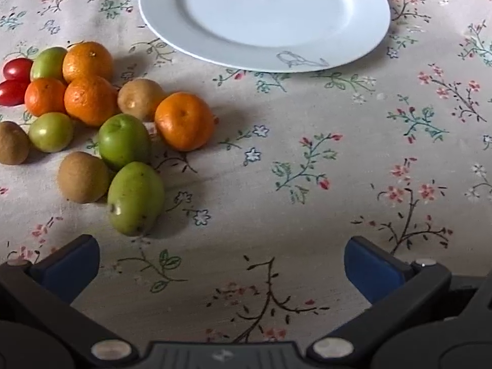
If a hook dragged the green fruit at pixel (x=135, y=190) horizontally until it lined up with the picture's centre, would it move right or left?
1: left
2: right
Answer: 2
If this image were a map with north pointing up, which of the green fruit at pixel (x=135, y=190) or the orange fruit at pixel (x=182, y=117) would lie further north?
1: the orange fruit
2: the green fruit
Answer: 1
